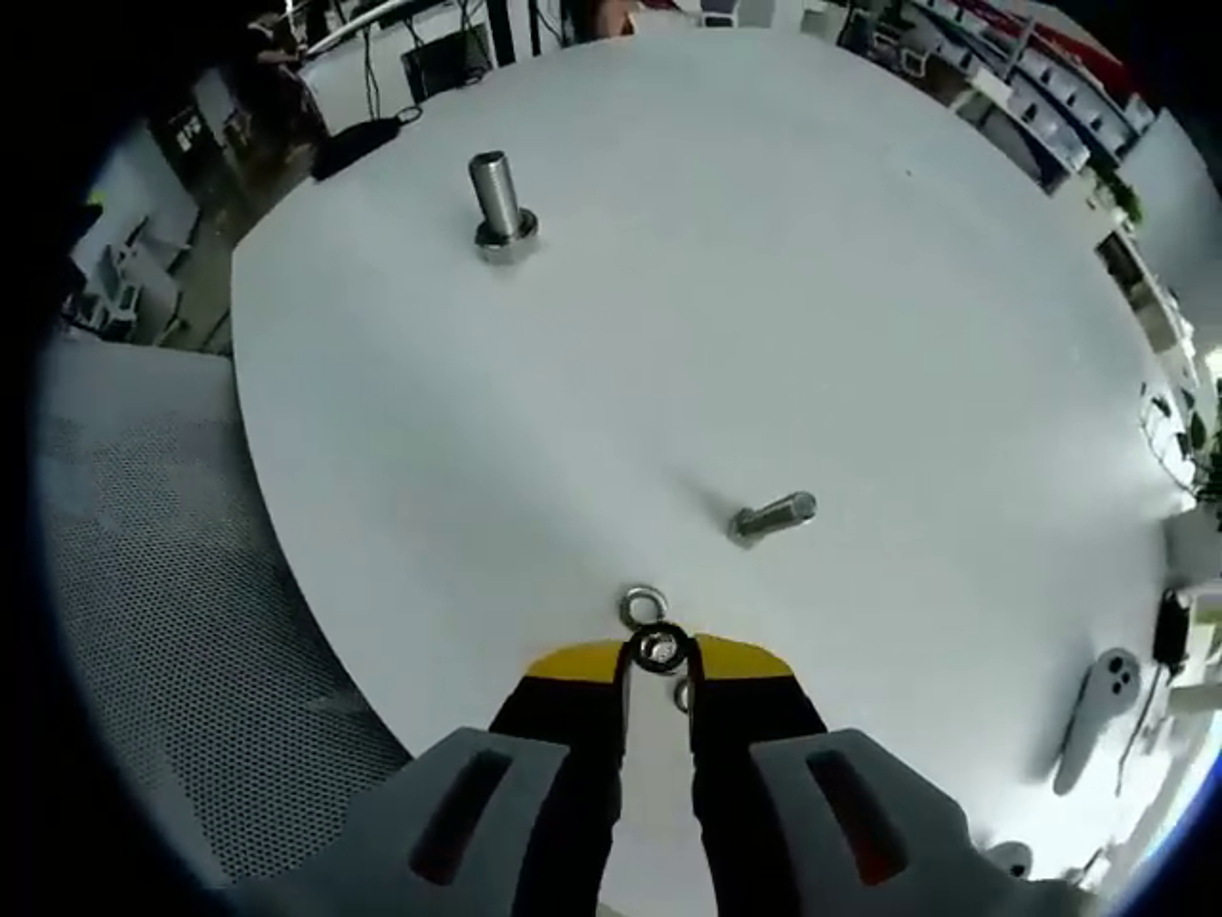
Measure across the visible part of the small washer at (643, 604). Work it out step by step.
Actual size ≈ 1.9 cm
Edge pixels: (618, 613), (664, 598)
Apparent size = sqrt((664 - 618)^2 + (613 - 598)^2) = 48 px
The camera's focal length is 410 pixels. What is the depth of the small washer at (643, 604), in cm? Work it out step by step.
Depth = focal length * actual size / apparent size = 410 * 1.9 / 48 = 16.2 cm
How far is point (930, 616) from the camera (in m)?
0.15
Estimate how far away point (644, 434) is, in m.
0.17
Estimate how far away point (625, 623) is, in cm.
15.0
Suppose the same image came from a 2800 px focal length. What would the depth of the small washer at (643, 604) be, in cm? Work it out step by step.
Depth = focal length * actual size / apparent size = 2800 * 1.9 / 48 = 110.8 cm
